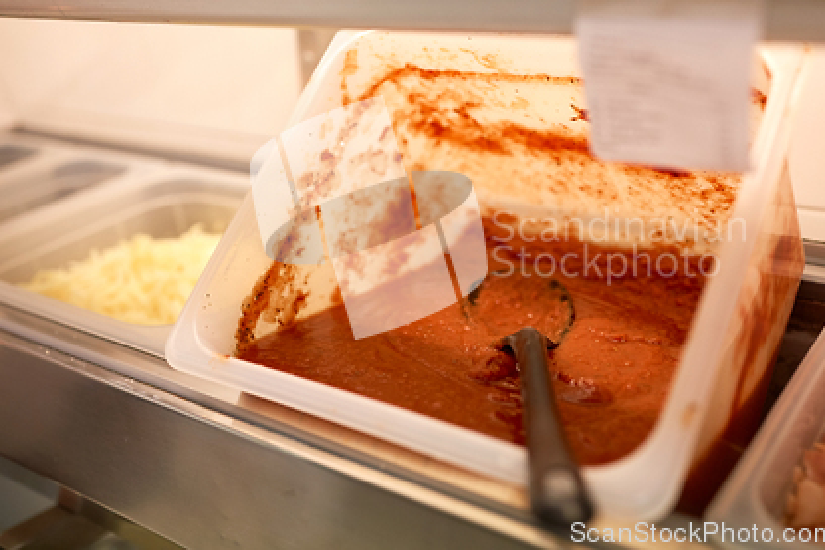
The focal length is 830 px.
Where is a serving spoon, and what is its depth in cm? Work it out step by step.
Position in the image: (536, 386)
Endpoints: (512, 275), (568, 529)
Apparent size = √((568 − 512)² + (529 − 275)²) = 260 px
Real size ≈ 12.9 cm
Depth = focal length × real size / apparent size = 830 × 12.9 / 260 = 41.2 cm
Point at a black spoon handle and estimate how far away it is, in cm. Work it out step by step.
Position in the image: (548, 439)
Endpoints: (524, 328), (566, 529)
Apparent size = √((566 − 524)² + (529 − 328)²) = 205 px
Real size ≈ 8.0 cm
Depth = focal length × real size / apparent size = 830 × 8.0 / 205 = 32.4 cm
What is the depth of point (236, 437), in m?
0.42
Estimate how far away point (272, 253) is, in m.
0.53
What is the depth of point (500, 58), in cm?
55.0
